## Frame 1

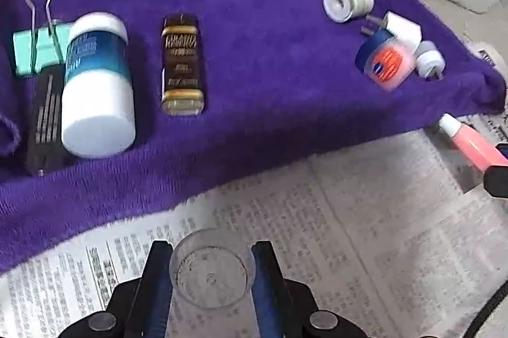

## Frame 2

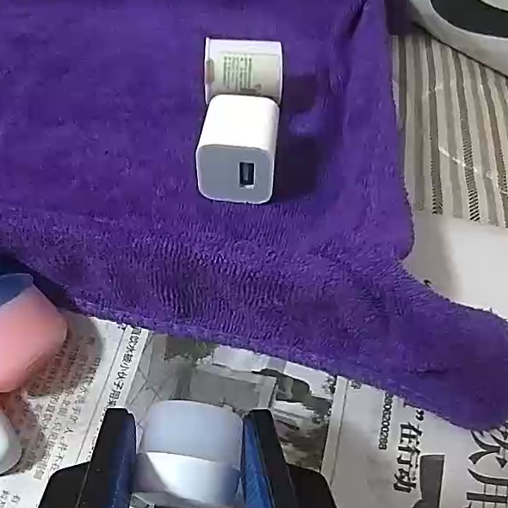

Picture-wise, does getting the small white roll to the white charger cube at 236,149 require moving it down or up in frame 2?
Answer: down
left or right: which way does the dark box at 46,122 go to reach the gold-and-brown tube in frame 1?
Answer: right
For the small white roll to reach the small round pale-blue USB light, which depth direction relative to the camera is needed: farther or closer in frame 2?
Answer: closer
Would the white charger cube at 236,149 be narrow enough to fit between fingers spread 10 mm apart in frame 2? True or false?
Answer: False
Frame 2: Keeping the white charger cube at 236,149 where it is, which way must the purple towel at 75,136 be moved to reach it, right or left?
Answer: right
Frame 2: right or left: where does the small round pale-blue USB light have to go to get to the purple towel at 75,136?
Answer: left
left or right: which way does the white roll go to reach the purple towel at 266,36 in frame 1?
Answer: left
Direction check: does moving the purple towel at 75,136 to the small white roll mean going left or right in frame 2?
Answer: right
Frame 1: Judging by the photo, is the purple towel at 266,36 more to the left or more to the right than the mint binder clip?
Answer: right
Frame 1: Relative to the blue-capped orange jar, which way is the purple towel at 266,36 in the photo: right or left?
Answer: left
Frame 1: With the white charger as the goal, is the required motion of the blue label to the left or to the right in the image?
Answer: right
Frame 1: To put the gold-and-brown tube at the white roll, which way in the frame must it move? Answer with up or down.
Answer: up
